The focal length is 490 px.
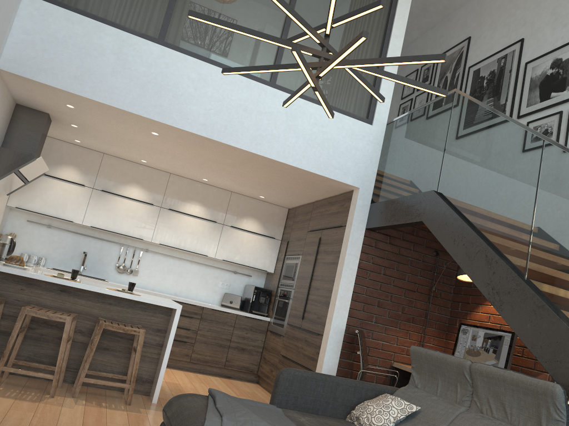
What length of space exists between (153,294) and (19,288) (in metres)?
2.02

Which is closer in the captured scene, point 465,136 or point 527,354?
point 465,136

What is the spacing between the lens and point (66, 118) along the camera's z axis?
5.09m

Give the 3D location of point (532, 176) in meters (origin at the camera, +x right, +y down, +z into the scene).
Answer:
(1.63, -0.24, 3.24)

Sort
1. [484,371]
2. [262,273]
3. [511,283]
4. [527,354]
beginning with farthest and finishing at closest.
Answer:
[262,273], [527,354], [511,283], [484,371]

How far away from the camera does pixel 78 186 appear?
6118mm

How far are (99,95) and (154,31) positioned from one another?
82 centimetres

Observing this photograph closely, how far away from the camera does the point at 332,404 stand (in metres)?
3.39

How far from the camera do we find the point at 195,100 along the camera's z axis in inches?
181

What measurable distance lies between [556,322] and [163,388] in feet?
12.0

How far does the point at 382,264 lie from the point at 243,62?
2.48 m

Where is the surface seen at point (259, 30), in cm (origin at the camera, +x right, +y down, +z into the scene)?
(-25, -184, 494)

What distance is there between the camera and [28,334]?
13.6 feet

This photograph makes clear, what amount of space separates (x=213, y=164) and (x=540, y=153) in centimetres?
341

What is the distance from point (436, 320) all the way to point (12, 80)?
4.71 m

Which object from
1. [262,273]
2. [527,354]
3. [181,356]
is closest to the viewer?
[527,354]

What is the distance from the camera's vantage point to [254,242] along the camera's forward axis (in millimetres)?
6835

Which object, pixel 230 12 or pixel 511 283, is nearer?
pixel 511 283

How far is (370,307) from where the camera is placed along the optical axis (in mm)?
5028

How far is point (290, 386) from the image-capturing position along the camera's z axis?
330 cm

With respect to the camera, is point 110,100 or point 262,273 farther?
point 262,273

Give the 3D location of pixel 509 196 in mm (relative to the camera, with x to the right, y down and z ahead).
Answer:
(1546, -116, 3381)

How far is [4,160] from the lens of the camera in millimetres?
4722
